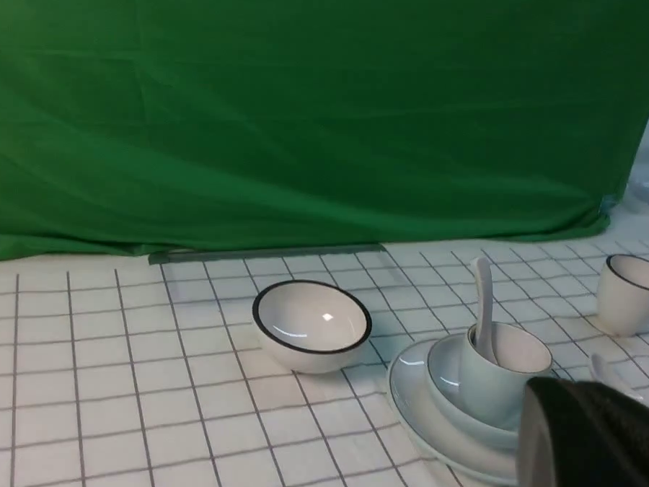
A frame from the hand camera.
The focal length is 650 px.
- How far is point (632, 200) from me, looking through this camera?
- 116.2 centimeters.
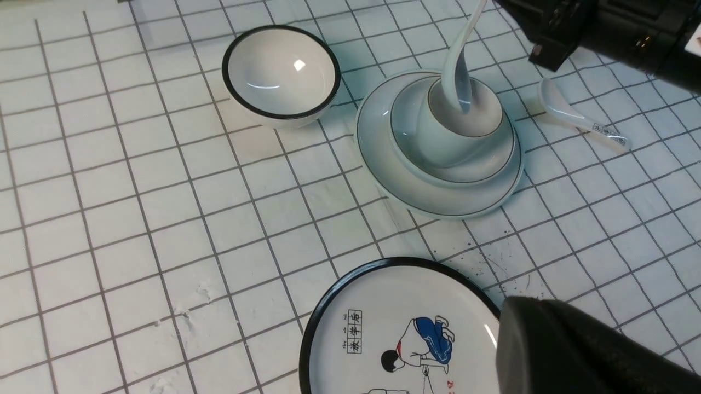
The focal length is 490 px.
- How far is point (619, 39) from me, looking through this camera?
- 32.5 centimeters.
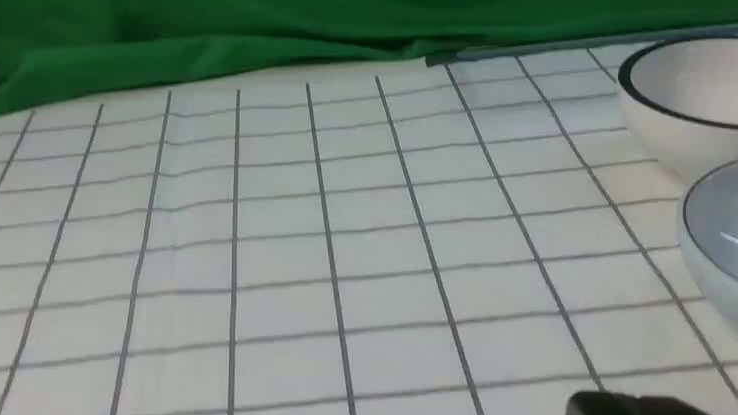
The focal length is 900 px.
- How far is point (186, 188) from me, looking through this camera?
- 54.8 centimeters.
